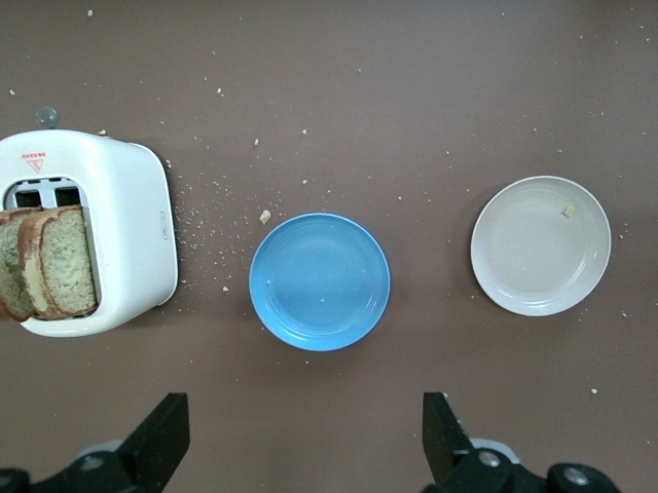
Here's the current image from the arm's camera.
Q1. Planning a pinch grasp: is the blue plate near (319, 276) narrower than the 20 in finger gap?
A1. Yes.

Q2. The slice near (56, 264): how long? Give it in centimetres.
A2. Around 11.0 cm, longest side.

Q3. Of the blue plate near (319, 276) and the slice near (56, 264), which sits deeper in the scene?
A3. It's the blue plate.

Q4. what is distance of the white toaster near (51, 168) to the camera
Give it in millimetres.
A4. I'd say 406 mm.

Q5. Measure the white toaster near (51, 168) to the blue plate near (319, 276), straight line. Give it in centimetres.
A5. 34.2 cm

